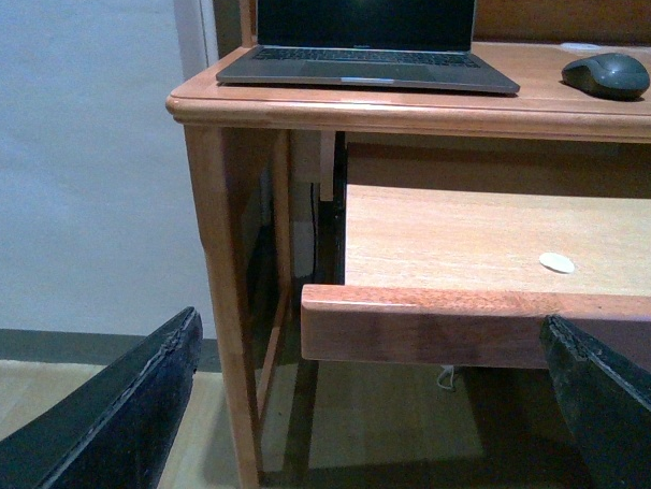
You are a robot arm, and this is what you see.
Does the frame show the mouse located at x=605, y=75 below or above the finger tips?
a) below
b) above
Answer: b
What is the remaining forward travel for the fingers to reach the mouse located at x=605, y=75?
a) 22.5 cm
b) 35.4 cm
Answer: b
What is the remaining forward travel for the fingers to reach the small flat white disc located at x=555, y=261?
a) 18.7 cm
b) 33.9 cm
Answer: a
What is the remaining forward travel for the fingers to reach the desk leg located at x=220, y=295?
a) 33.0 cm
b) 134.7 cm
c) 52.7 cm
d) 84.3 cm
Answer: a
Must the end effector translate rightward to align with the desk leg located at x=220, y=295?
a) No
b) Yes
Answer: a
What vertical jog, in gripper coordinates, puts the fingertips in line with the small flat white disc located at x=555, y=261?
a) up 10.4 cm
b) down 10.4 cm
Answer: b
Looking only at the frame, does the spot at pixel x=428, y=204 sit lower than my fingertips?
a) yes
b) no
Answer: b
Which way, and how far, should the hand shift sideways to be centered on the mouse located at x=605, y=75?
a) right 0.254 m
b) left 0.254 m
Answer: a
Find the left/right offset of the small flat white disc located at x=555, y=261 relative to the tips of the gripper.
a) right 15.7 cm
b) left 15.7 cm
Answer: a
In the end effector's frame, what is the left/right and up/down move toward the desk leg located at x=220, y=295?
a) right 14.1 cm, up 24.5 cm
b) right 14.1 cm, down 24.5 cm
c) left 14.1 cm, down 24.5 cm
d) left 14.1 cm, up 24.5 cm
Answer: c
